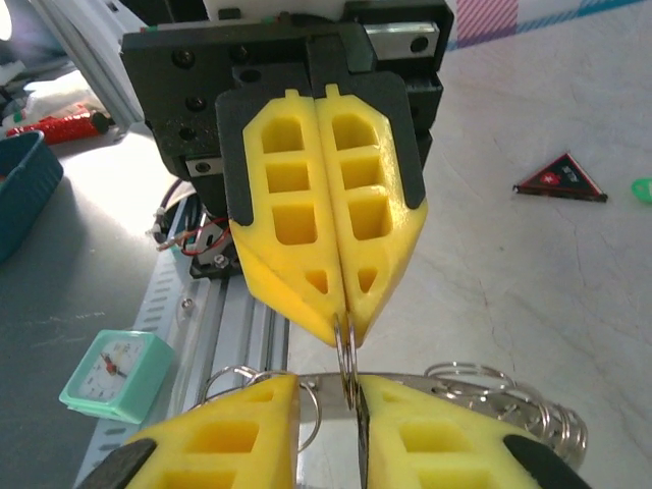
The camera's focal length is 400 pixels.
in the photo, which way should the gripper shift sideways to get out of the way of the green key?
left
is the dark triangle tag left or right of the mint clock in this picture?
right
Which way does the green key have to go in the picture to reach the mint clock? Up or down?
down
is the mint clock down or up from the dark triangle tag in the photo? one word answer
down
